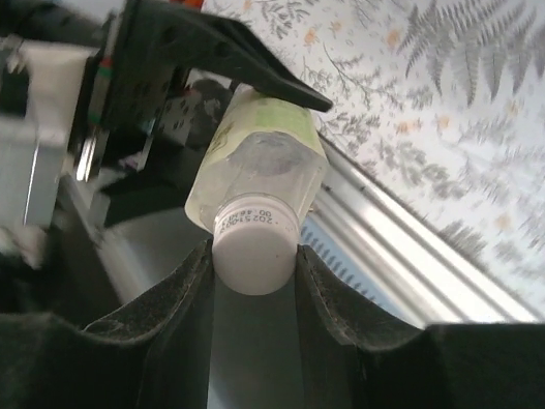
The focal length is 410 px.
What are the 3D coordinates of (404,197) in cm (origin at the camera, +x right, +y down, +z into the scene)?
(13.9, -0.8, 43.0)

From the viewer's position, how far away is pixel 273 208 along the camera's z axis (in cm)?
14.1

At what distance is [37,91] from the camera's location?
0.465 feet

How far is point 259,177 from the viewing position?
0.167 meters

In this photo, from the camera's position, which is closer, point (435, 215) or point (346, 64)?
point (435, 215)

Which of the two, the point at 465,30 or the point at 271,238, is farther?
the point at 465,30

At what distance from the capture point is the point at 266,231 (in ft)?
0.433

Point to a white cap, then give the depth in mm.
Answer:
(255, 246), 134 mm

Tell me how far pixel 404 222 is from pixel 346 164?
3.79 inches

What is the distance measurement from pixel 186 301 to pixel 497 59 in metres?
0.380

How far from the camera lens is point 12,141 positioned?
12.8cm

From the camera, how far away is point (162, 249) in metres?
0.790

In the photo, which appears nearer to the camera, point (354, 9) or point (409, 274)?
point (409, 274)

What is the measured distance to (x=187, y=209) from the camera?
180 mm

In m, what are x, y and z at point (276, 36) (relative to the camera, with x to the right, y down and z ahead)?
(0.005, -0.228, 0.548)

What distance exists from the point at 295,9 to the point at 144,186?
40.7 cm

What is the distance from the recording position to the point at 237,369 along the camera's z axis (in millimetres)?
641

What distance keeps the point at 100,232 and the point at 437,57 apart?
2.848 ft
